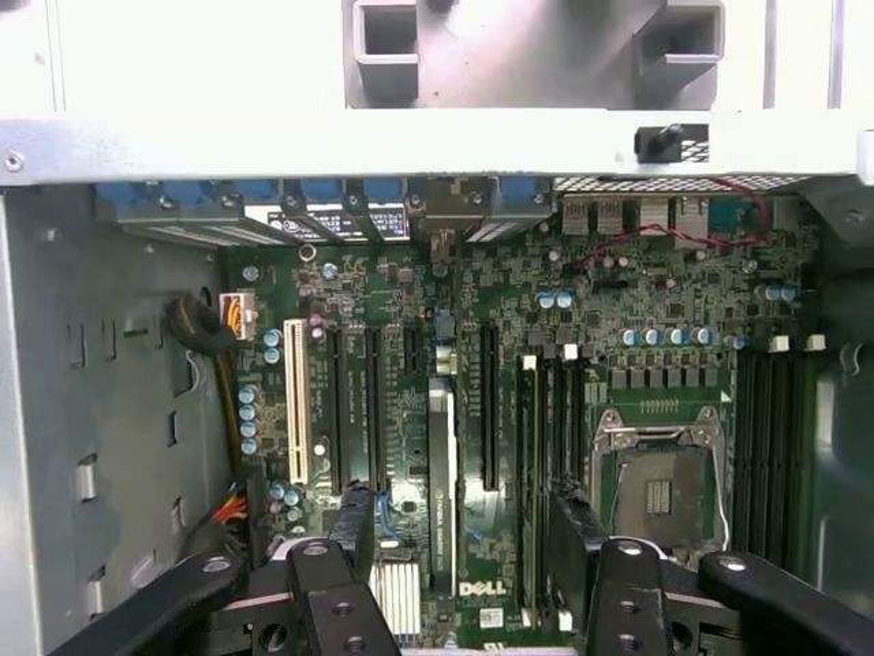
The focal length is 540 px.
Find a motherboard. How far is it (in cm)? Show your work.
Location: (563, 351)
Edge pixels: (244, 451), (761, 400)
Span in the image = √((761 − 244)² + (451 − 400)²) = 520 px
Physical span ≈ 28.4 cm
Depth = focal length × physical span / span in the image = 540 × 28.4 / 520 = 29.5 cm
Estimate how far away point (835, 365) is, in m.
0.290
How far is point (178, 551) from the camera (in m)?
0.231
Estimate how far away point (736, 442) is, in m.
0.301
